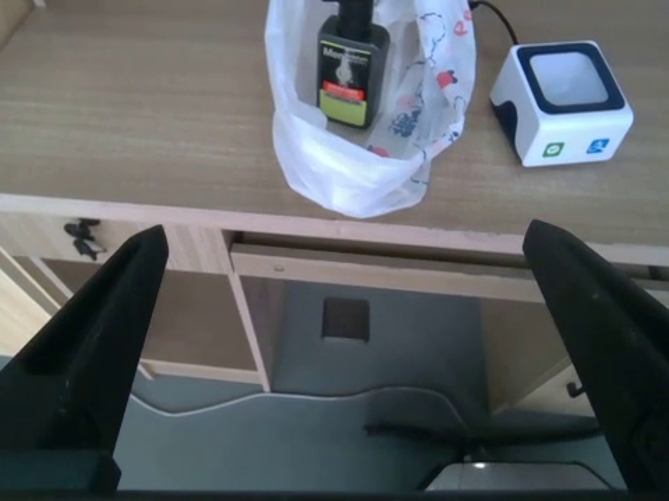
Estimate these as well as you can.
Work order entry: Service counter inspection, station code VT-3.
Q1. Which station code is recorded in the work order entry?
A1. Station code VT-3

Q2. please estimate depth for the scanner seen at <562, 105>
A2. 459 mm

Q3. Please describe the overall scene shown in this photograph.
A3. The photograph looks down on a wooden desk holding a white plastic bag with a dark bottle inside and a white box-shaped device with a dark-framed window. Below the desktop are a drawer with keys in its lock, open compartments and a grey floor crossed by a cable. Two dark gripper fingers extend into the view from the left and right sides.

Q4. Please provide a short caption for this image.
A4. A robotic gripper faces a wooden desk with a bagged bottle and a small white device.

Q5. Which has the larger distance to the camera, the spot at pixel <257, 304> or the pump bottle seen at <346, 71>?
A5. the spot at pixel <257, 304>

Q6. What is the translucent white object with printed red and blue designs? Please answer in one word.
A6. Bag

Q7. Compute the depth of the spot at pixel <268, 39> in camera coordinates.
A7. 428 mm

